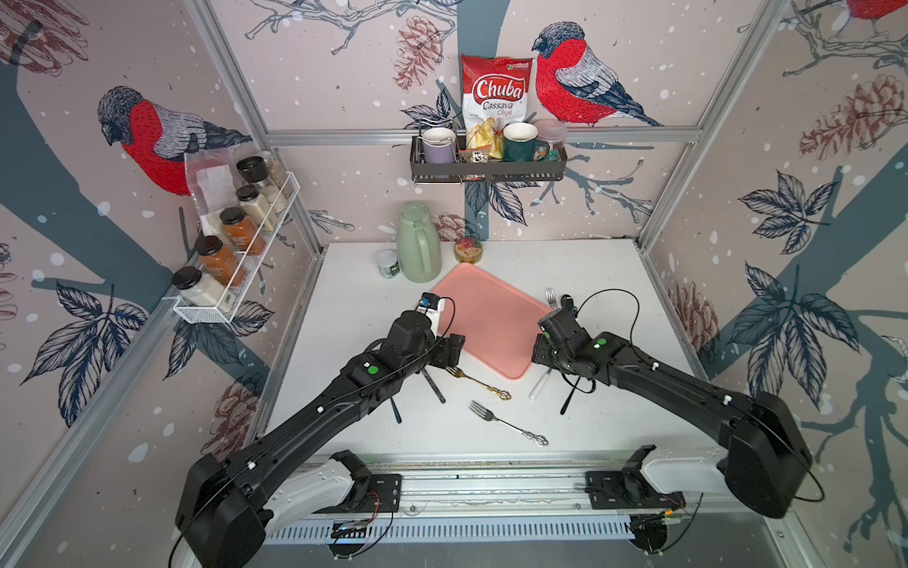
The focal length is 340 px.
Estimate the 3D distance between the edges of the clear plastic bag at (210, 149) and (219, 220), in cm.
14.7
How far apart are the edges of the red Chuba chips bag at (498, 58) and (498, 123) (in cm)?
13.8
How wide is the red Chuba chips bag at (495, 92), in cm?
17.1
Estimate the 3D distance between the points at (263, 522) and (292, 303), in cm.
78.7
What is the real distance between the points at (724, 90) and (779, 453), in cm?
84.8
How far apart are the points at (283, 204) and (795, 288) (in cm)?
117.4
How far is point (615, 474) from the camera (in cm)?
76.2
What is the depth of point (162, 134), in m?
0.653
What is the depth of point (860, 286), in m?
0.639
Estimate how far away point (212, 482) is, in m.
0.400
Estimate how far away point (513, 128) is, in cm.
86.3
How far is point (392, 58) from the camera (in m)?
0.834
